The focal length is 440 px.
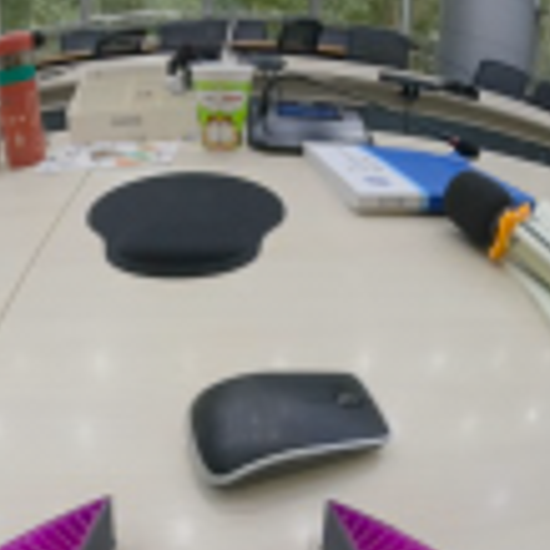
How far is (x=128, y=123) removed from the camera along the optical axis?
68.6cm

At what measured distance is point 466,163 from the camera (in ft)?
2.157

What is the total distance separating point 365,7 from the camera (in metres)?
4.585

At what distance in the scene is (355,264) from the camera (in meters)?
0.397

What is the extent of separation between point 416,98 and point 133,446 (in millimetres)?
1903

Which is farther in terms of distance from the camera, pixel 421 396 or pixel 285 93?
pixel 285 93

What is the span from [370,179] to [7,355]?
1.416ft

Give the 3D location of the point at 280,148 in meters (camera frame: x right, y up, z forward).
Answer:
(0.011, 0.193, 0.656)

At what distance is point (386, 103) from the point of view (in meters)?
1.771

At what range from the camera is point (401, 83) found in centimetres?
172.0

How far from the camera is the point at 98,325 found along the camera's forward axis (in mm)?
298

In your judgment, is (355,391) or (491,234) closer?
(355,391)

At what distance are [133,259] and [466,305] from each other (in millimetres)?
290

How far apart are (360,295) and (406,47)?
10.530ft

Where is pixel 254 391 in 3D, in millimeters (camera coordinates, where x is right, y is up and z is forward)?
(-10, -62, 230)

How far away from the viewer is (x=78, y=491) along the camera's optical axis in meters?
0.187

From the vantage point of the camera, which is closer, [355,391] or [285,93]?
[355,391]

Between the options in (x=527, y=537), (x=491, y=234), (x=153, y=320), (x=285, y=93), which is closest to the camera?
(x=527, y=537)

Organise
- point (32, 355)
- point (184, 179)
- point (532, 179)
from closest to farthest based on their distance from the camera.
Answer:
point (32, 355), point (184, 179), point (532, 179)

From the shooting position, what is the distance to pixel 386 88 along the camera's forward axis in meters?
1.734

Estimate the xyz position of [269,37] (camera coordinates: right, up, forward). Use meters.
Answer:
(0.028, 2.726, 4.520)

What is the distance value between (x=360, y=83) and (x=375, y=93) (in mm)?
79

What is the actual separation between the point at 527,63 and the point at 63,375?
14.904ft
